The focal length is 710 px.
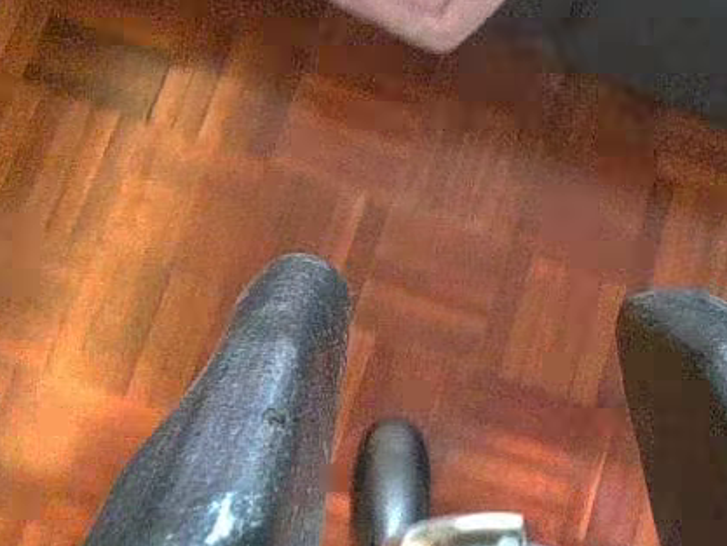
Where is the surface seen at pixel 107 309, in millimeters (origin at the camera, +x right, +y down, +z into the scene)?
(-241, 34, 691)

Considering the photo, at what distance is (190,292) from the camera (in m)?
0.698

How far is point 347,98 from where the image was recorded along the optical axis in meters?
0.726

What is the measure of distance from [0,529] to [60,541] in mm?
52

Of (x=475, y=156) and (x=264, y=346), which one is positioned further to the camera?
(x=475, y=156)

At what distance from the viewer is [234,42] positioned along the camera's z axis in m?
0.732

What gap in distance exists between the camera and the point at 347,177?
71.7cm

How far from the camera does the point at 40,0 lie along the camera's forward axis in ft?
2.409

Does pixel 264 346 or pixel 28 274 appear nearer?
pixel 264 346

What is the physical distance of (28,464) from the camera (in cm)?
66.7

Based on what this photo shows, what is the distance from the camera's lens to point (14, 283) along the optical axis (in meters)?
0.691

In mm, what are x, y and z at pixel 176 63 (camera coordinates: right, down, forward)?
(-187, -212, 728)

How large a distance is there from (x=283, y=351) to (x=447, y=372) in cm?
63.7

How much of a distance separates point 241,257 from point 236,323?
0.632 m

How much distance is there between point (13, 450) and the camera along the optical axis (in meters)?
0.668

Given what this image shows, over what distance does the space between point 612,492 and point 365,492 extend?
254 mm

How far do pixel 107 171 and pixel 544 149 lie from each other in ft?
1.450

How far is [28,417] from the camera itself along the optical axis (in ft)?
2.207

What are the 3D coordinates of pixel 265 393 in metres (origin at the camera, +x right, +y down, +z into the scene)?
(-0.009, 0.011, 0.066)

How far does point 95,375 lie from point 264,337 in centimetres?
65.9

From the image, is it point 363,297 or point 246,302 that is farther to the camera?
point 363,297
